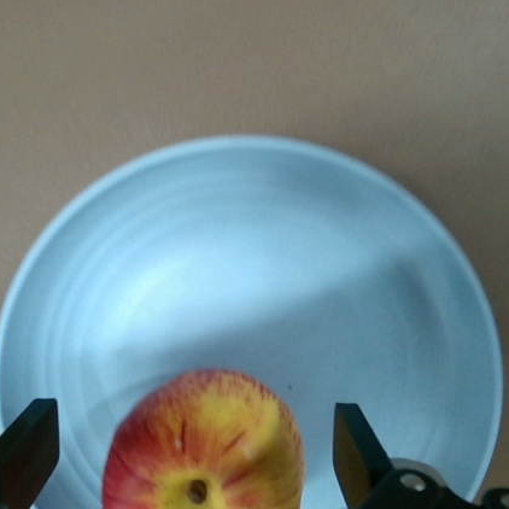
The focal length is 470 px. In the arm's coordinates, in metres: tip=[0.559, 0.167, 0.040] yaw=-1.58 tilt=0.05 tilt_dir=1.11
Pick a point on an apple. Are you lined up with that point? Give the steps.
Apple: pixel (205, 462)
Spot straight below the gripper: (197, 430)
Offset right in the image ≈ 0.004 m
Offset up in the image ≈ -0.002 m
Image right, in the arm's axes = (cos(yaw), sin(yaw)) = (cos(-1.58), sin(-1.58)) = (-0.009, -1.000)
Image up, in the arm's axes = (-sin(yaw), cos(yaw)) = (1.000, -0.009)
Move = offset right × image right + offset up × image up = 0.004 × (-0.009, -1.000) + (-0.002) × (1.000, -0.009) = (-0.002, -0.004) m
Target = tip + move = (0.559, 0.167) + (-0.002, -0.004) = (0.557, 0.163) m
Distance to move = √((-0.002)² + (-0.004)²) = 0.004 m
Lined up (within 0.02 m)? 0.004 < 0.02, so yes
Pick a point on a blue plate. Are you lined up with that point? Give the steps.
Blue plate: pixel (264, 257)
Spot straight below the gripper: (197, 430)
Offset right in the image ≈ 0.025 m
Offset up in the image ≈ 0.057 m
Image right, in the arm's axes = (cos(yaw), sin(yaw)) = (cos(-1.58), sin(-1.58)) = (-0.009, -1.000)
Image up, in the arm's axes = (-sin(yaw), cos(yaw)) = (1.000, -0.009)
Move = offset right × image right + offset up × image up = 0.025 × (-0.009, -1.000) + 0.057 × (1.000, -0.009) = (0.057, -0.026) m
Target = tip + move = (0.559, 0.167) + (0.057, -0.026) = (0.616, 0.141) m
Distance to move = √(0.057² + (-0.026)²) = 0.063 m
Lined up (within 0.02 m)? 0.063 ≥ 0.02, so no
